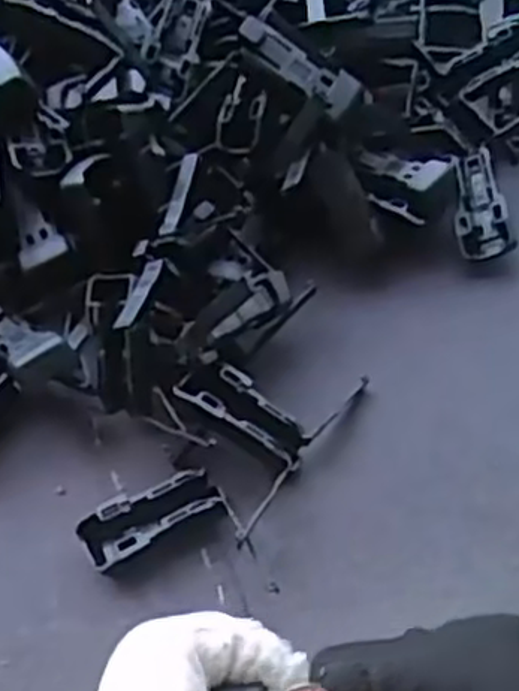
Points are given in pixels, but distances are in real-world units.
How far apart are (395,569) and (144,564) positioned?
84 mm

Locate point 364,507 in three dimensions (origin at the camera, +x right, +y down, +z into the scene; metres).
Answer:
(0.036, 0.056, 0.319)

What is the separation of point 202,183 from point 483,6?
174 mm

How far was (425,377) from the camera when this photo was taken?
34.7cm

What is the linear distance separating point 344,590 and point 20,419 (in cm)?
13.6

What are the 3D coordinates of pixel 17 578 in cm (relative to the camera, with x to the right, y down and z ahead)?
(-8.2, 7.9, 31.6)

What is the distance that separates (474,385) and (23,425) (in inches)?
6.53

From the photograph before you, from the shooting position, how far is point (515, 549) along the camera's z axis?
30.2 cm

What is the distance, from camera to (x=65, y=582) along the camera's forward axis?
313 mm

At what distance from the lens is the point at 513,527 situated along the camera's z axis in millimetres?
308

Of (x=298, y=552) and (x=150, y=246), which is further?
(x=150, y=246)

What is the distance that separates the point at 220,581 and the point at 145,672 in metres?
0.10

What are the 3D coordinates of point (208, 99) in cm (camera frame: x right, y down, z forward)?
(-1.8, -9.1, 37.8)

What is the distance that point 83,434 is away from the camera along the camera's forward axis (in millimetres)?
346

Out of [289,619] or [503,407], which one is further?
[503,407]

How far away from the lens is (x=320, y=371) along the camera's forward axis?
34.9cm

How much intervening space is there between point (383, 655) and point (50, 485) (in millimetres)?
158

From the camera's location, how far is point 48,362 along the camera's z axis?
1.068ft

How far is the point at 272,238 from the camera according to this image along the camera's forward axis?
379 millimetres

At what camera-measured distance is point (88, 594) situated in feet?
1.01
